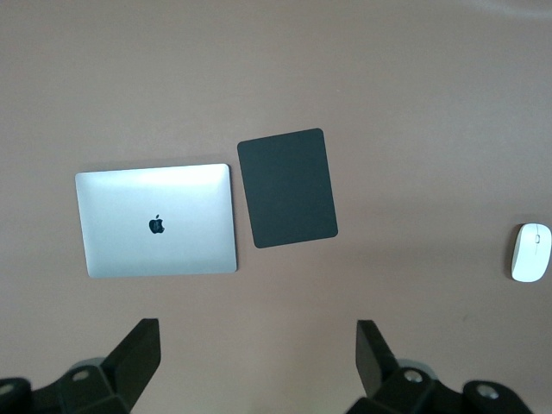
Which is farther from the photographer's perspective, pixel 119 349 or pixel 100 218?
pixel 100 218

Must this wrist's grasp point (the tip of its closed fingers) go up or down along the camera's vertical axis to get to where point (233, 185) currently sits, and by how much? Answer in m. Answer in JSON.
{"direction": "up", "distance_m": 0.110}

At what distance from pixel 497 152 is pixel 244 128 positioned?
0.472 metres

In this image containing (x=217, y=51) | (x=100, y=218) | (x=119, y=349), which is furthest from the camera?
(x=100, y=218)

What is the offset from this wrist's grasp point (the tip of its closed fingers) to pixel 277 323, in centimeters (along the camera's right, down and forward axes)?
(0.7, 16.6, 50.9)

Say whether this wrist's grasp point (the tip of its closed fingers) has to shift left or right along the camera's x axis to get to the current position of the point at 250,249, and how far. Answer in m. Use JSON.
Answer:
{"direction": "left", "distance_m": 0.045}

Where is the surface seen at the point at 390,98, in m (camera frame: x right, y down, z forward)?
(0.205, -0.206, 0.611)

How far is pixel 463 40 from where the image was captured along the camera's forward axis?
594 mm

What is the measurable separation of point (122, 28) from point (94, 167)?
26.6 cm

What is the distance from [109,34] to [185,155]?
26.2cm

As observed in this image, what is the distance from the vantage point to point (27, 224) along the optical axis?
0.668 meters

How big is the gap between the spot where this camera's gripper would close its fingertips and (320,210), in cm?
48.8

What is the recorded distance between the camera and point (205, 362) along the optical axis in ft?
2.262

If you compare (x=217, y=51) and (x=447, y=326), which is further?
(x=447, y=326)

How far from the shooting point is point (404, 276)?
2.135ft

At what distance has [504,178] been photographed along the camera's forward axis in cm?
62.1

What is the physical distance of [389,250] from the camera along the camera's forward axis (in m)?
0.645

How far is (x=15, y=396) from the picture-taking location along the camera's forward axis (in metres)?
0.102

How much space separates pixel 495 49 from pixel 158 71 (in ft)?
2.017

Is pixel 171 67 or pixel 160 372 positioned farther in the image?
pixel 160 372

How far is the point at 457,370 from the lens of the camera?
0.670 m

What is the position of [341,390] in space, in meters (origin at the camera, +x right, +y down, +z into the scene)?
(0.129, 0.370, 0.685)

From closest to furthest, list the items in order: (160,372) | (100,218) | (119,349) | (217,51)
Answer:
(119,349) → (217,51) → (100,218) → (160,372)

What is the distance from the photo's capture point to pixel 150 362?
145mm

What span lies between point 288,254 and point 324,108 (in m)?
0.286

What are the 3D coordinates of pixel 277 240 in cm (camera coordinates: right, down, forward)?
(-0.3, 5.7, 65.1)

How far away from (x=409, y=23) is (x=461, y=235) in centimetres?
40.1
